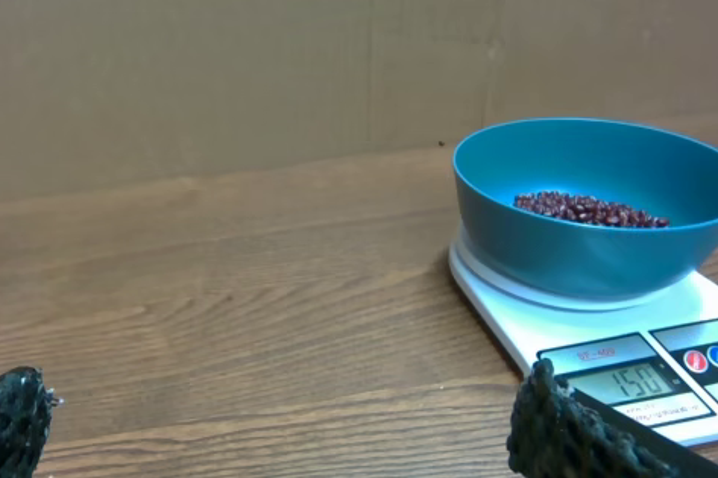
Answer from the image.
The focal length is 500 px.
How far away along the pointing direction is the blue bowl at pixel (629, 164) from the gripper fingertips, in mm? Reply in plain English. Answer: The remaining forward travel before the fingers are even with the blue bowl is 280 mm.
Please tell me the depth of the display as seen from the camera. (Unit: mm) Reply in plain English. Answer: From where the picture was taken, the display is about 270 mm away.
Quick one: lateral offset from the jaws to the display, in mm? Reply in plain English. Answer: I need to move sideways to line up with the display, and the move is 187 mm right.
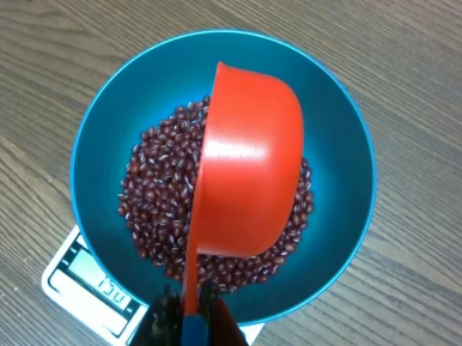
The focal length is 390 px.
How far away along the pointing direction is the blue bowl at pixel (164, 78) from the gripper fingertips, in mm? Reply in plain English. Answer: The remaining forward travel before the fingers are even with the blue bowl is 183 mm.
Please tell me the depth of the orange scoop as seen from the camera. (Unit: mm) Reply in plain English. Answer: From where the picture was taken, the orange scoop is about 105 mm away.
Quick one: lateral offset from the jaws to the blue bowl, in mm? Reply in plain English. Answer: I need to move sideways to line up with the blue bowl, and the move is 24 mm left.
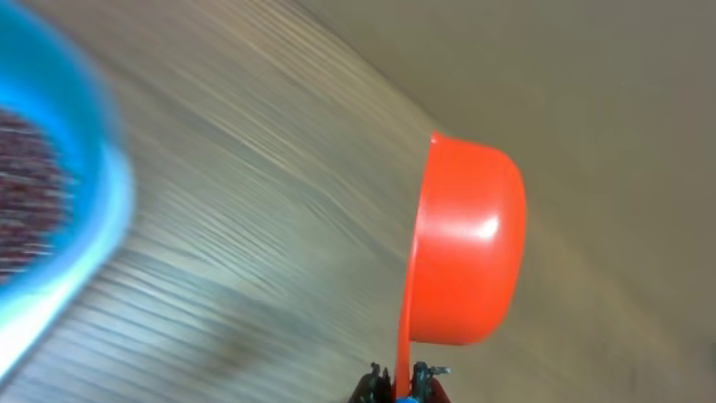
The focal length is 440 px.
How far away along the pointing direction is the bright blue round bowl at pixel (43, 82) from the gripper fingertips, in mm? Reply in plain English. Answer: The remaining forward travel before the fingers are even with the bright blue round bowl is 174 mm.
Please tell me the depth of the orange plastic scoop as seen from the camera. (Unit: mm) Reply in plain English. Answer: From where the picture was taken, the orange plastic scoop is about 115 mm away.
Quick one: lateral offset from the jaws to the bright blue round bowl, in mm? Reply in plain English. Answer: I need to move sideways to line up with the bright blue round bowl, and the move is 201 mm left.
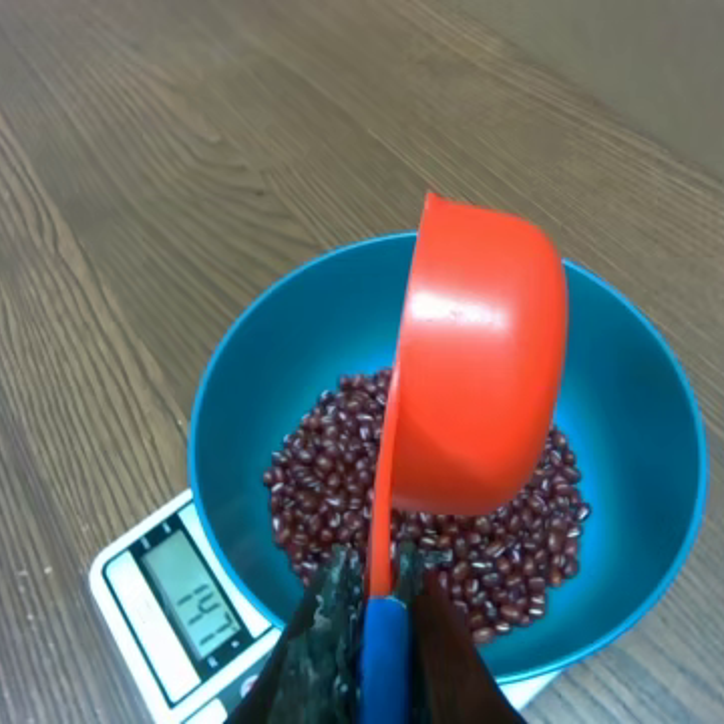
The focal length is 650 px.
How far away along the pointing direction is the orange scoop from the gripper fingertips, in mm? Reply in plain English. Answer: The remaining forward travel before the fingers are even with the orange scoop is 36 mm.
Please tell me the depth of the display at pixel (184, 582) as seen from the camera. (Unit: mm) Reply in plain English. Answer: From where the picture was taken, the display at pixel (184, 582) is about 270 mm away.
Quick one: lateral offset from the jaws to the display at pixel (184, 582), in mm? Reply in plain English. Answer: I need to move sideways to line up with the display at pixel (184, 582), and the move is 88 mm left.
